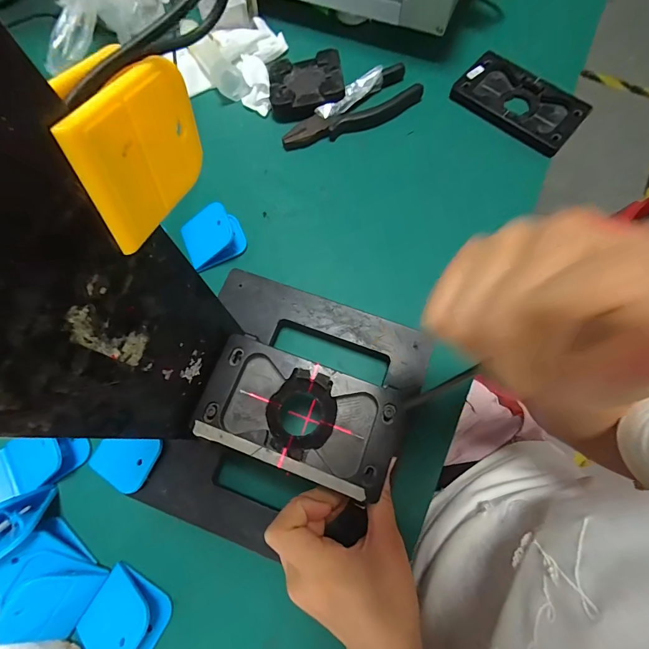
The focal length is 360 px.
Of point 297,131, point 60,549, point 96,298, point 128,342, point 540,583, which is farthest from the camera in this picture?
point 297,131

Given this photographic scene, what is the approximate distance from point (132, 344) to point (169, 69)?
10.6 cm

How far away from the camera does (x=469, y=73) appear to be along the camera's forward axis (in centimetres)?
38.8

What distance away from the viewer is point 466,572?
335 mm

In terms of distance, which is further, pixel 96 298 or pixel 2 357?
pixel 96 298

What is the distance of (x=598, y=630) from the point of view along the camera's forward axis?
0.618 ft

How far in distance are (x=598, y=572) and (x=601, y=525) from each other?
2.7 cm

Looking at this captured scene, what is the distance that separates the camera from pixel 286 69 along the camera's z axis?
401 mm

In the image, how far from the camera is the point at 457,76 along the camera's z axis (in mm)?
389

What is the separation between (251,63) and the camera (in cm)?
40.8

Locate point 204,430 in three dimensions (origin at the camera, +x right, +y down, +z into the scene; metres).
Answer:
(-0.078, 0.069, 0.235)

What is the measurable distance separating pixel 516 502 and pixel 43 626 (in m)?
0.393

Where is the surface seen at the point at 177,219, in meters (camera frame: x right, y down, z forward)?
(-0.144, -0.102, 0.353)

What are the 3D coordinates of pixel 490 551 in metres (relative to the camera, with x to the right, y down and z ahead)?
(0.153, 0.209, 0.333)

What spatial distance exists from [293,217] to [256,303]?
0.344 ft

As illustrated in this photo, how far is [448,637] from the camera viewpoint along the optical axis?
31.5cm

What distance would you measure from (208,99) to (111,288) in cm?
35.9

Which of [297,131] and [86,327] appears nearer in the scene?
[86,327]

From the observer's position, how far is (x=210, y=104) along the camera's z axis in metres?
0.398

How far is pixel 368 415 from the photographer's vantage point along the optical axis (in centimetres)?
24.4

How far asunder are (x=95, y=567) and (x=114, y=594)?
1.11 inches

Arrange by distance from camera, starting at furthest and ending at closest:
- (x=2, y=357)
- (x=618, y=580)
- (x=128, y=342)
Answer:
(x=618, y=580) > (x=128, y=342) > (x=2, y=357)
